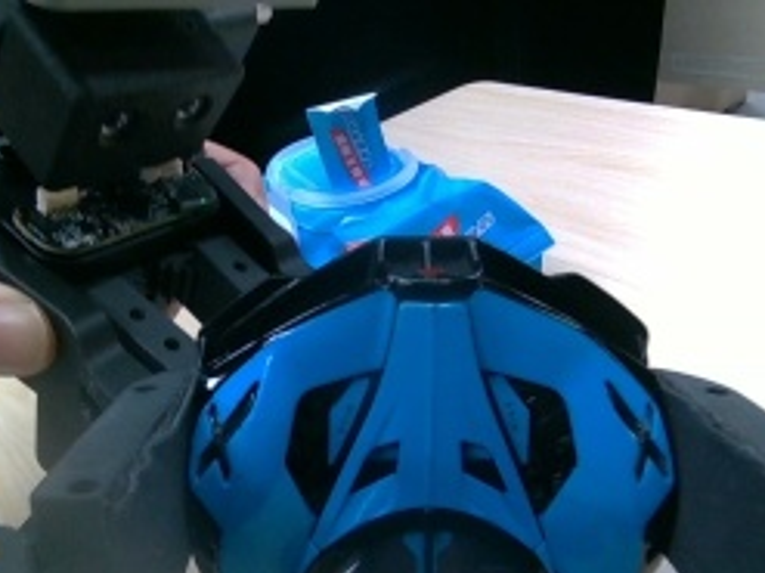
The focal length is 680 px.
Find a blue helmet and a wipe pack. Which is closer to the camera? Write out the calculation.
Blue helmet: pixel (432, 453), depth ≈ 7.4 cm
Wipe pack: pixel (354, 193), depth ≈ 36.1 cm
Depths: 7.4 < 36.1
Closer: blue helmet
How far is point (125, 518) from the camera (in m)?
0.064
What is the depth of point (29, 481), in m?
0.355
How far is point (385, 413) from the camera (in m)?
0.075
